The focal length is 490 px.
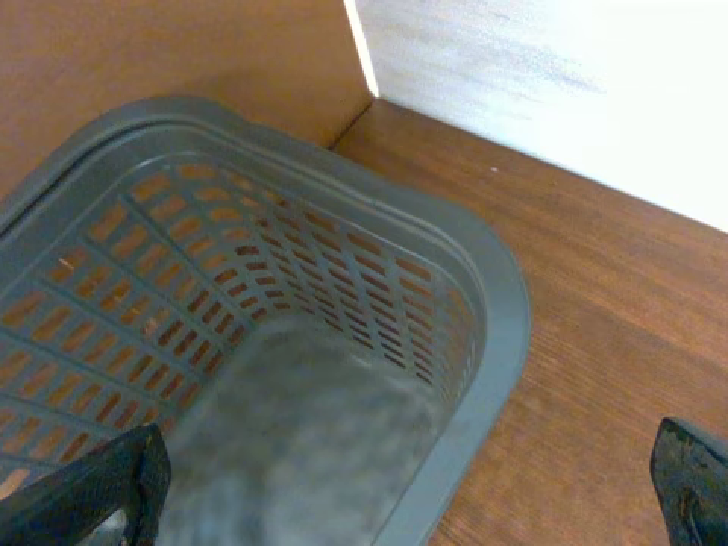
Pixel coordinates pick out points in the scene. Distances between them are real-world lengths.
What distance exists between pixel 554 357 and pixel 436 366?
154 millimetres

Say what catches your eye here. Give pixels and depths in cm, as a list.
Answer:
- grey basket (496, 325): 20.3 cm

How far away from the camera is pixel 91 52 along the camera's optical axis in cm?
41.5

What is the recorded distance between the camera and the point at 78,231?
330mm

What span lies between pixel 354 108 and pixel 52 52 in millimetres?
391

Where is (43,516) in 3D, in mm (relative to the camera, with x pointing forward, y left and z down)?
(73, 45, 34)

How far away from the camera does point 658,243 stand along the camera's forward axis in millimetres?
508

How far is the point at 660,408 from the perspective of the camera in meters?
0.430

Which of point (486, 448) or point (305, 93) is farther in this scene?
point (305, 93)

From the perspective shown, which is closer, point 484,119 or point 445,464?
point 445,464

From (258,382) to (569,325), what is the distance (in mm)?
325

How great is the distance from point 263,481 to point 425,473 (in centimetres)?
32.7

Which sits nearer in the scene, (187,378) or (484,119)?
(187,378)

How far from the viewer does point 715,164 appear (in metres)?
0.450

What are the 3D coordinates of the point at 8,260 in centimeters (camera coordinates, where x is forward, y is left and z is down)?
(30.6, 20.5, -0.7)

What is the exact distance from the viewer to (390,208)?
252 mm

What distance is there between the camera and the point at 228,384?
1.716 feet

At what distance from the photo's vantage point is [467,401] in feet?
0.628
